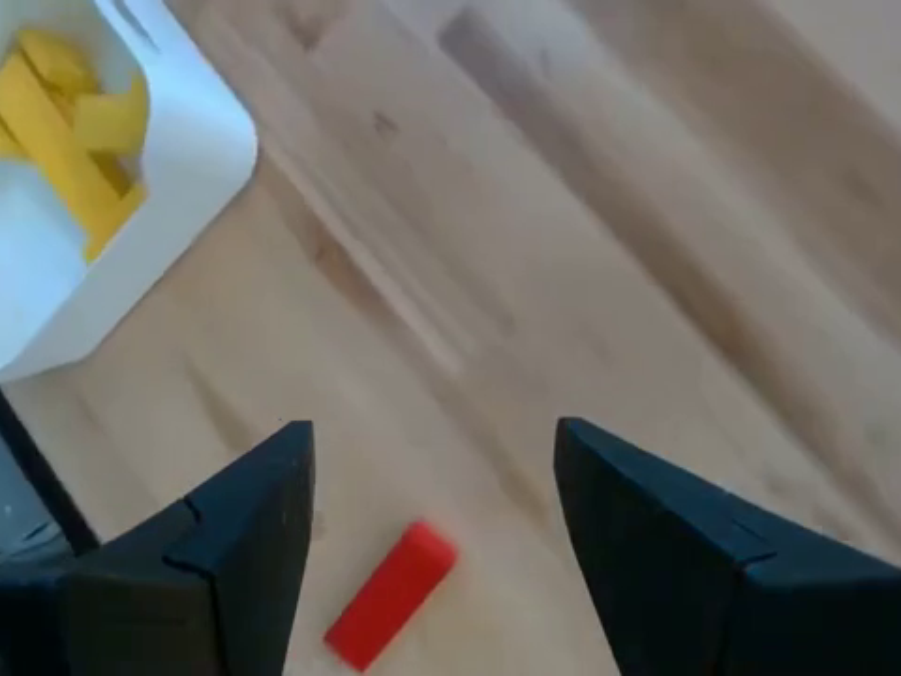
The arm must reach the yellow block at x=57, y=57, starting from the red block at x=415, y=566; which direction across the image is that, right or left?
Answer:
Left.
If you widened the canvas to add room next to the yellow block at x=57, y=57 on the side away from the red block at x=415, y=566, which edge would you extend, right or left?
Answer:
Left.
